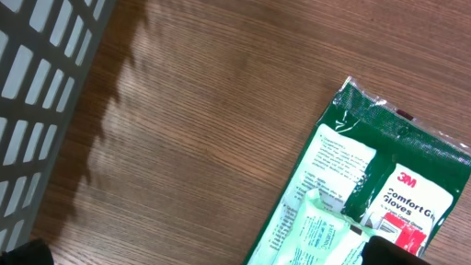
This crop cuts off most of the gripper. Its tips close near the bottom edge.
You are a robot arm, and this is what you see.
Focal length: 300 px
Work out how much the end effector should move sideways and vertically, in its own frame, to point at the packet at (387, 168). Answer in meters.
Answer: 0.154 m right; 0.053 m down
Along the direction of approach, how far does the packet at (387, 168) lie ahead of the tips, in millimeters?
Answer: 149 mm
